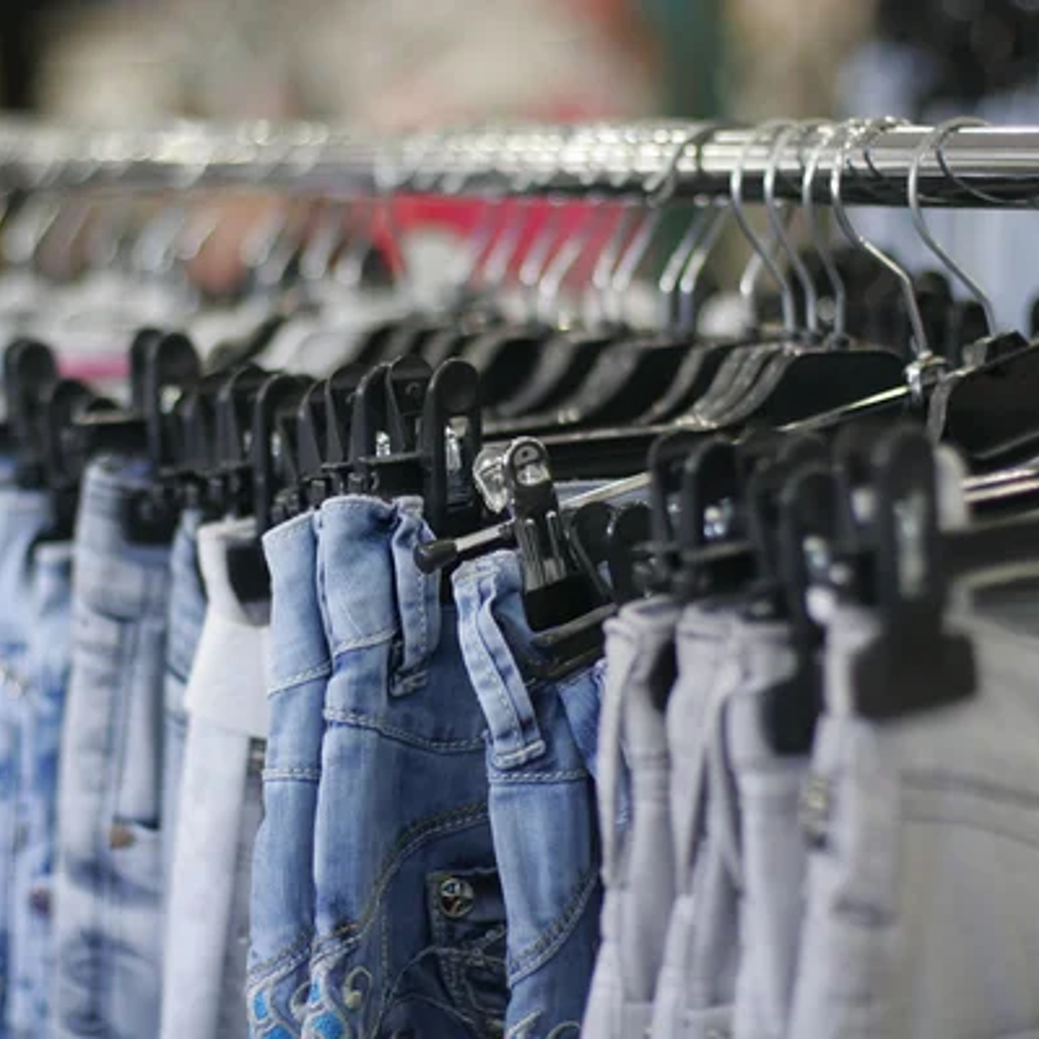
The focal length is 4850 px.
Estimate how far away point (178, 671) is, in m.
2.067
